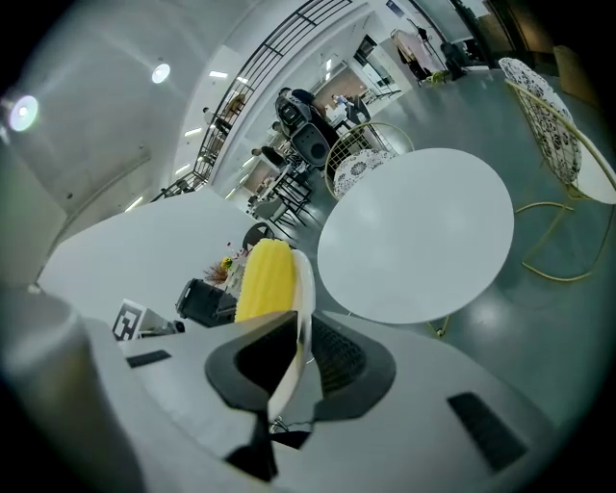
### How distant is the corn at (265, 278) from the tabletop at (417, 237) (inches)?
The segment joining the tabletop at (417, 237) and the corn at (265, 278) has a length of 11.1 inches.

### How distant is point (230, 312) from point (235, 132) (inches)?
The segment joining point (235, 132) and point (230, 312) has a length of 197.9 inches.

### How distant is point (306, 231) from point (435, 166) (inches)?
The segment joining point (435, 166) and point (306, 231) has a length of 80.2 inches.

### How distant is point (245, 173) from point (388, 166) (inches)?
The segment joining point (388, 166) and point (245, 173) has a length of 222.5 inches.

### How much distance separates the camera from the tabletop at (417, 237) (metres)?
The depth of the tabletop at (417, 237) is 0.244 metres.

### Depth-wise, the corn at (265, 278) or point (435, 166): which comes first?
For the corn at (265, 278) versus point (435, 166), closer to the camera is the corn at (265, 278).

